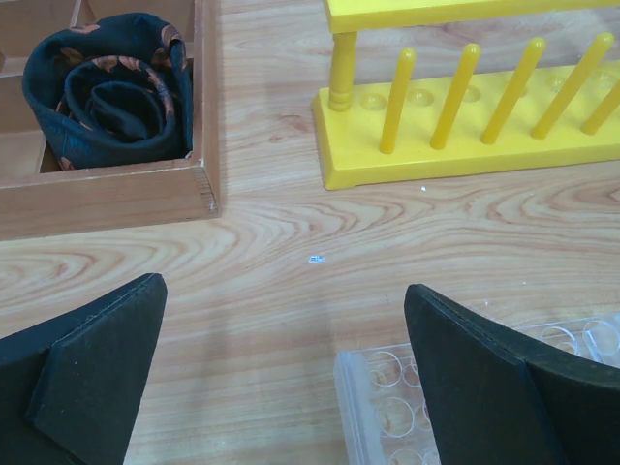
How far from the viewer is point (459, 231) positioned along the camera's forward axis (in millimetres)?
247

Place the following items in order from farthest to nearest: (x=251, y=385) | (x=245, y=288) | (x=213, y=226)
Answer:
(x=213, y=226)
(x=245, y=288)
(x=251, y=385)

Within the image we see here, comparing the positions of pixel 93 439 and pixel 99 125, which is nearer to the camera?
pixel 93 439

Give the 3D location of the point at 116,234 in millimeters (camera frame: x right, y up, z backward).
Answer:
(-116, -1, -245)

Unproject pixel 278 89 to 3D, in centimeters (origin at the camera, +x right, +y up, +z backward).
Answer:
(-2.4, 10.5, -30.8)

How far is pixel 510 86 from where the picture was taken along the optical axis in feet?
0.754

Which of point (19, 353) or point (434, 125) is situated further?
point (434, 125)

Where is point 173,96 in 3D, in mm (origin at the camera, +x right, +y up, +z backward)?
(-71, 71, -214)

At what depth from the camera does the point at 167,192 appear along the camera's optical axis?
22.4 centimetres

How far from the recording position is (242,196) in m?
0.259

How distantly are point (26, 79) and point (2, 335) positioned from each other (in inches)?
5.34

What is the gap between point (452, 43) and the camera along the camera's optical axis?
335mm

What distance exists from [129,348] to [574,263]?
232 millimetres

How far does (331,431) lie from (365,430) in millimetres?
39

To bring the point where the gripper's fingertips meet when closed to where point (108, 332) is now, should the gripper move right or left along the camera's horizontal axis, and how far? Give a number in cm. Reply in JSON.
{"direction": "left", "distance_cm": 4.1}

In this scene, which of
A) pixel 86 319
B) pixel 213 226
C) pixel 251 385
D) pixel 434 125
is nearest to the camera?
pixel 86 319

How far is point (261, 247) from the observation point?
0.241m

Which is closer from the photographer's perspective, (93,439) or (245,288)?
(93,439)

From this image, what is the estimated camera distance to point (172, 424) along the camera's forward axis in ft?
0.630

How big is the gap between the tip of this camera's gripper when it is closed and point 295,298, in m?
0.078

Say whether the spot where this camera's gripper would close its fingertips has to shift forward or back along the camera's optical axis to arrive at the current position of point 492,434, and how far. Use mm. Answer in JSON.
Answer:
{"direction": "back", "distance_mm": 60}

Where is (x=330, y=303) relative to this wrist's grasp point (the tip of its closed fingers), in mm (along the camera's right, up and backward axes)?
(20, -18, -75)

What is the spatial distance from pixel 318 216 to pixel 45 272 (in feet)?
0.533

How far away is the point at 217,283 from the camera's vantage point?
9.03 inches

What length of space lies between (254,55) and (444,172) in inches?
6.91

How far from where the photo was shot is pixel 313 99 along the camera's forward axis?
30.4cm

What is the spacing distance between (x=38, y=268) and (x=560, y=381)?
257mm
